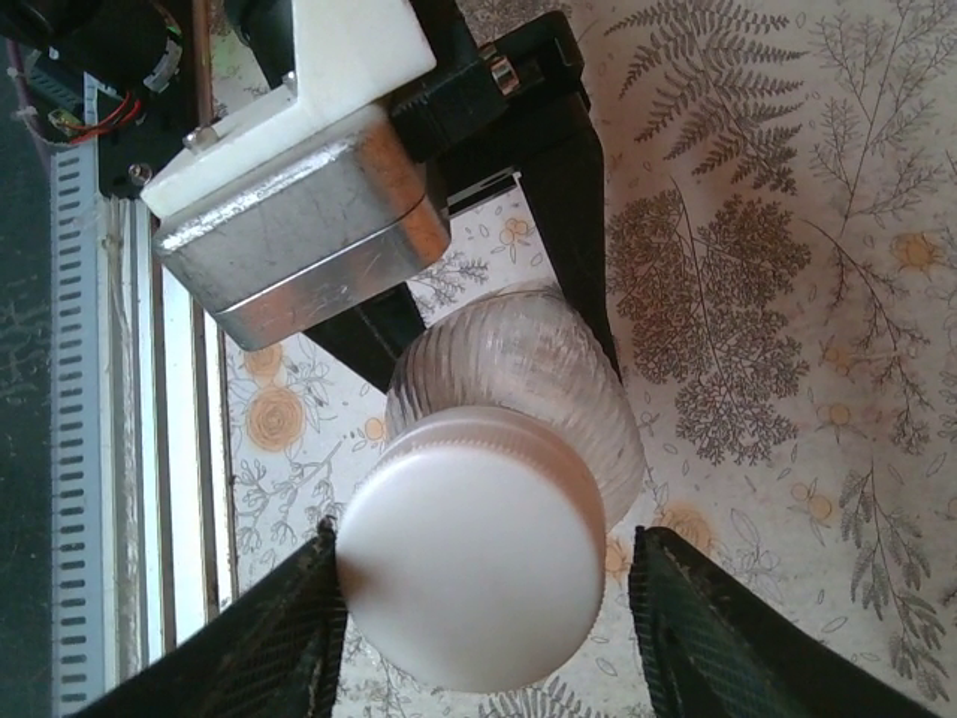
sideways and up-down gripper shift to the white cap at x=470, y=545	0.3 centimetres to the left, 1.4 centimetres up
